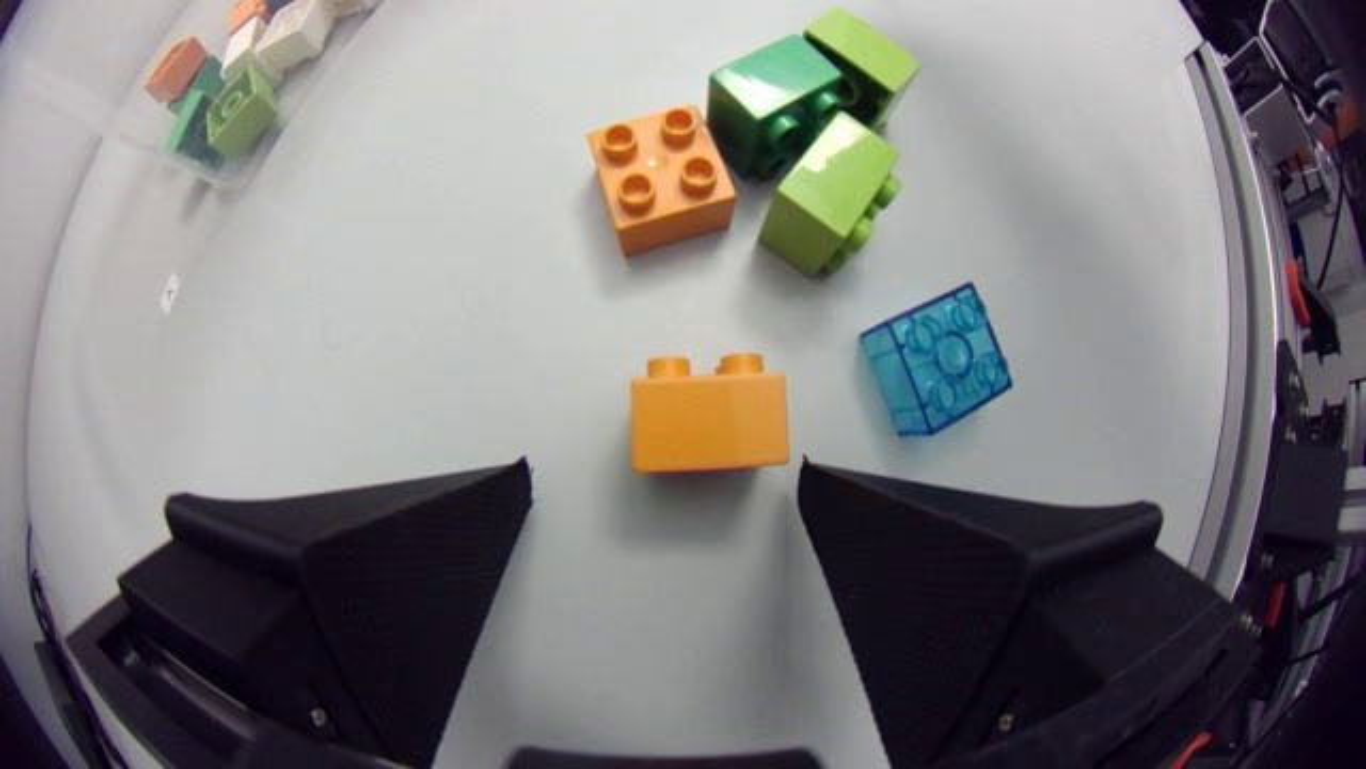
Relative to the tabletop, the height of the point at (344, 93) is 0.0 centimetres.
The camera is 12.7 centimetres above the tabletop.
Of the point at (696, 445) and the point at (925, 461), the point at (925, 461) is lower.
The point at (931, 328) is 1.9 centimetres above the tabletop.
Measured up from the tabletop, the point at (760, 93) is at 3.1 centimetres.
